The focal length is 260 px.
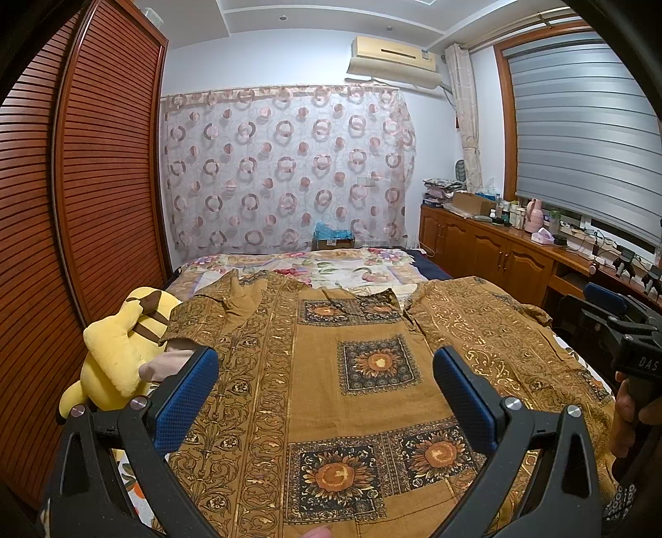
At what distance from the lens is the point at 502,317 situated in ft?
1.203

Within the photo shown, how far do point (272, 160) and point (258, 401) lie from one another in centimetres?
192.8

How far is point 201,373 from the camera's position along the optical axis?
87 mm

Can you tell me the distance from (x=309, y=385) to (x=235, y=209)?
1.908m

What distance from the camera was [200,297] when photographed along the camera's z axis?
1.208 feet

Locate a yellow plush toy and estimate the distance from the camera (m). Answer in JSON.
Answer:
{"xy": [120, 352], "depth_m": 0.368}

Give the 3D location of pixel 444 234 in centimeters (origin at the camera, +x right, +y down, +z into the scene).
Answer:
(96.1, -36.3, 186.9)

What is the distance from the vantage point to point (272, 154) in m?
1.797

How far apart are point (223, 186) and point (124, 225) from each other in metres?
1.182

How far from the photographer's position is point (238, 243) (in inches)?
79.09

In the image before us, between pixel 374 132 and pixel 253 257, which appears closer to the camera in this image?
pixel 253 257

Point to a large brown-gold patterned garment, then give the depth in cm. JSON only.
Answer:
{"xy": [364, 373], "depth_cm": 27.9}

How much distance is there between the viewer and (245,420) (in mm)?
216

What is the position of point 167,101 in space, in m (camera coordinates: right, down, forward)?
(-1.313, -1.495, 1.443)

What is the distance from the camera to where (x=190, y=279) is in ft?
3.453

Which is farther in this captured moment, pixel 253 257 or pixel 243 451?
pixel 253 257

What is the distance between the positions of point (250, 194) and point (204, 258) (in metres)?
0.778

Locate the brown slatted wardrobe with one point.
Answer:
(82, 207)

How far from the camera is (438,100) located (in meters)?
1.755

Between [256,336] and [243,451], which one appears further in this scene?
[256,336]

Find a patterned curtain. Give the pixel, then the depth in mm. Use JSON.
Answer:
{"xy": [285, 166], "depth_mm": 1851}
